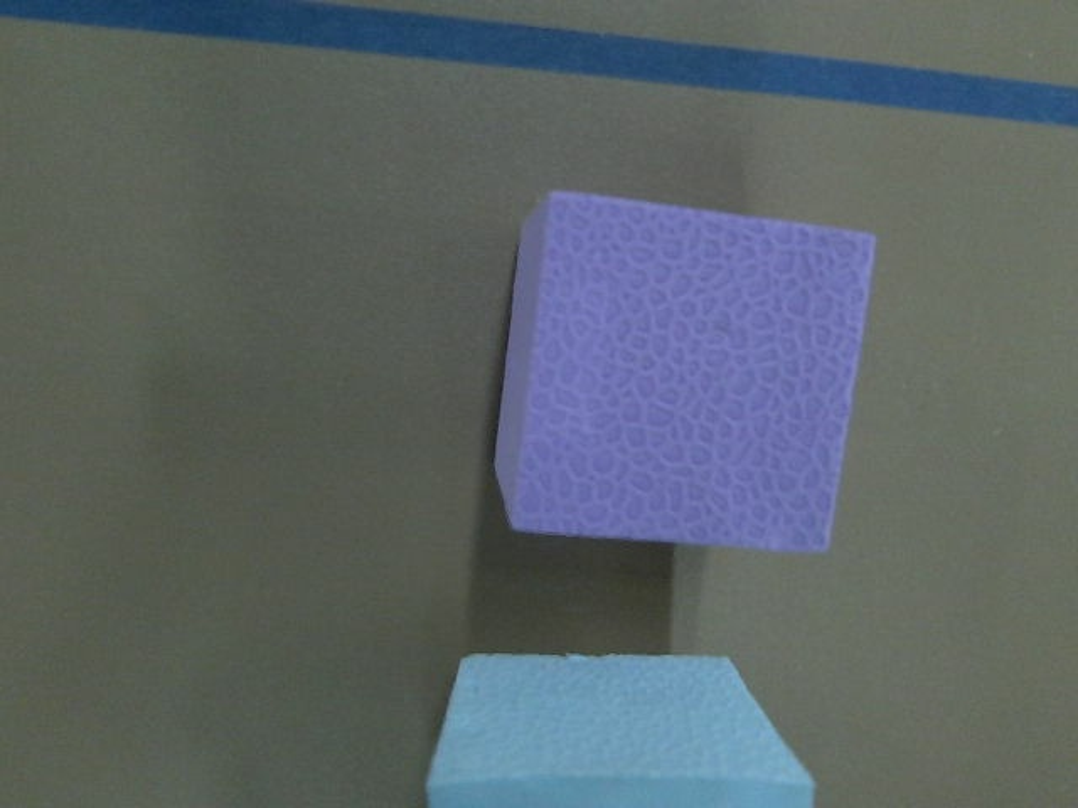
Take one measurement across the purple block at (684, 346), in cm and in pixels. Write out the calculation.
True size ≈ 5.9 cm
Edge pixels: (662, 540), (701, 211)
Size in the image = √((701 - 662)² + (540 - 211)²) = 331 px
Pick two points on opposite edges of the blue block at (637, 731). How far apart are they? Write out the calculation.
True size ≈ 5.7 cm
Edge pixels: (440, 731), (777, 731)
Size in the image = 777 - 440 = 337 px
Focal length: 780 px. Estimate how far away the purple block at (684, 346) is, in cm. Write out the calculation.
Distance = focal length · true size / size in the image = 780 · 5.9 / 331 = 13.9 cm
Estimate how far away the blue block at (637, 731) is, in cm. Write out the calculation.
Distance = focal length · true size / size in the image = 780 · 5.7 / 337 = 13.2 cm
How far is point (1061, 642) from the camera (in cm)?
22.6
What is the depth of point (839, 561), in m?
0.21
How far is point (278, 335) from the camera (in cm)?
18.8
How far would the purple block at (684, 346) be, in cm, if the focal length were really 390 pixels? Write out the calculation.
Distance = focal length · true size / size in the image = 390 · 5.9 / 331 = 7.0 cm
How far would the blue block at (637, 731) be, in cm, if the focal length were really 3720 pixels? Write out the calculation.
Distance = focal length · true size / size in the image = 3720 · 5.7 / 337 = 62.9 cm
